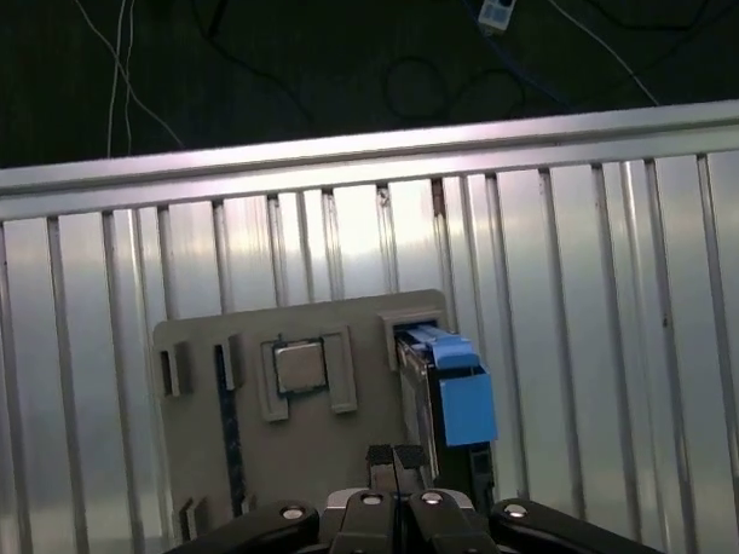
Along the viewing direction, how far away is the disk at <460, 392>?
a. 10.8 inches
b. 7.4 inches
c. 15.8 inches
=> b
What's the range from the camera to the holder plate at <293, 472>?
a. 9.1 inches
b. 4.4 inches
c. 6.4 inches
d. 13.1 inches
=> d
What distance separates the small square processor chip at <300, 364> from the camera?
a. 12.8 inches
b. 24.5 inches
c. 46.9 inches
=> a
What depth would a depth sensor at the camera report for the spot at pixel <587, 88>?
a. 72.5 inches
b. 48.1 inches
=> b
